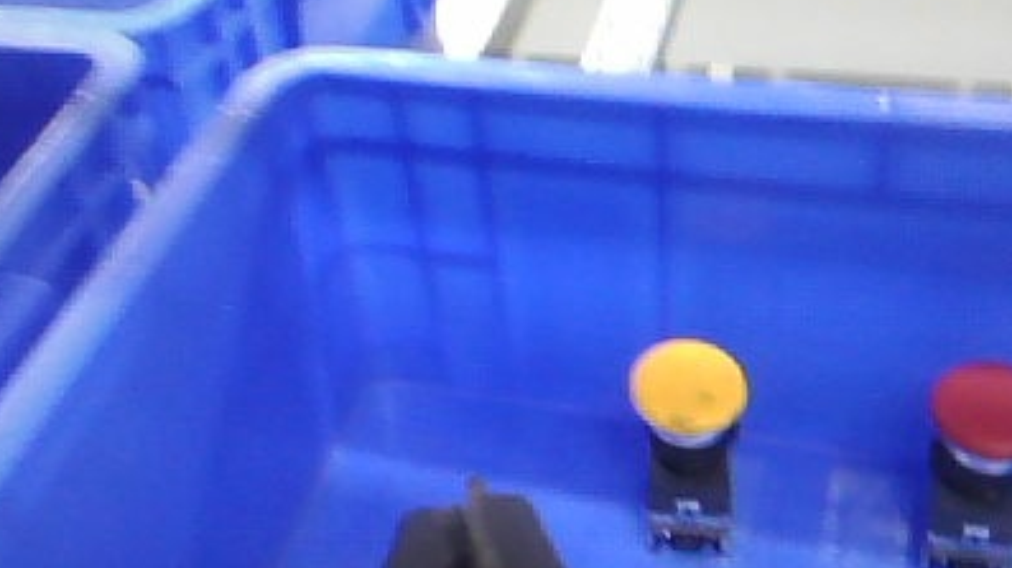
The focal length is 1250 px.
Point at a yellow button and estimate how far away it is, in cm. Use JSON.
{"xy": [686, 385], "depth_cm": 39.5}
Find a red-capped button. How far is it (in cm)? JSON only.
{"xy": [997, 411], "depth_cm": 37.4}
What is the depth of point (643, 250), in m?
0.422
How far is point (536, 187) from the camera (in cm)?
41.7
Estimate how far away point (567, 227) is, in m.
0.425
